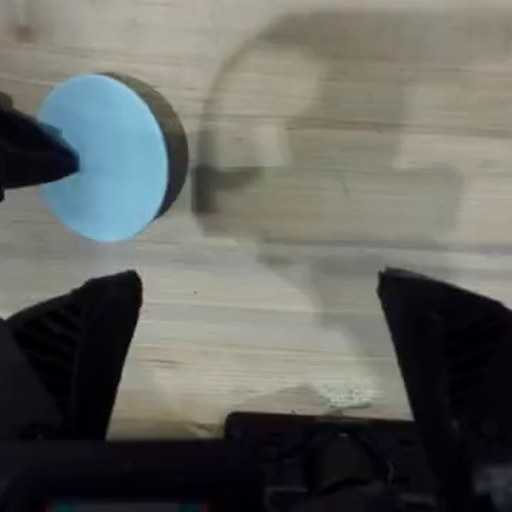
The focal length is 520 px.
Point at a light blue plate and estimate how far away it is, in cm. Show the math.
Location: (105, 199)
Edges: (98, 75), (110, 241)
Size in the image = sqrt((110 - 98)**2 + (241 - 75)**2) = 166 px
Physical size ~ 11.4 cm
Depth = focal length * physical size / size in the image = 520 * 11.4 / 166 = 35.7 cm
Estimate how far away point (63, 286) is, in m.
0.415
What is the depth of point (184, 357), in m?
0.433
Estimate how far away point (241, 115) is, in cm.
37.3
